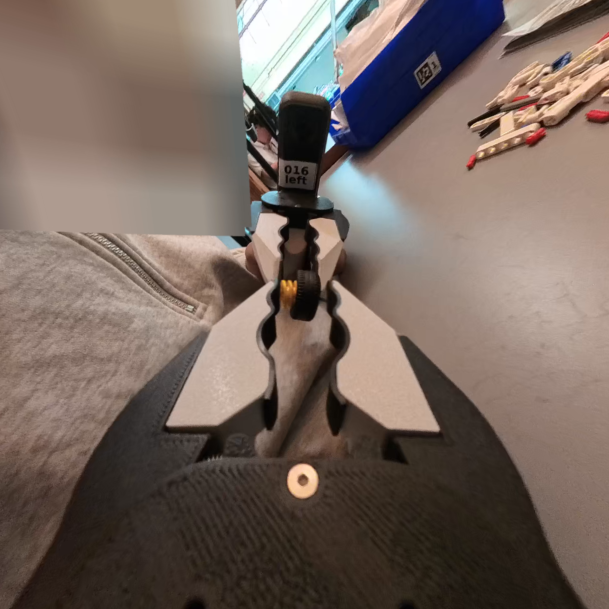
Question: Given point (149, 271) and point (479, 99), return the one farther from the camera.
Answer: Point (479, 99).

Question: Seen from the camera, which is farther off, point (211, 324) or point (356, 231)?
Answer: Point (356, 231).

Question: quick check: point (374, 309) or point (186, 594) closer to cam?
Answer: Point (186, 594).

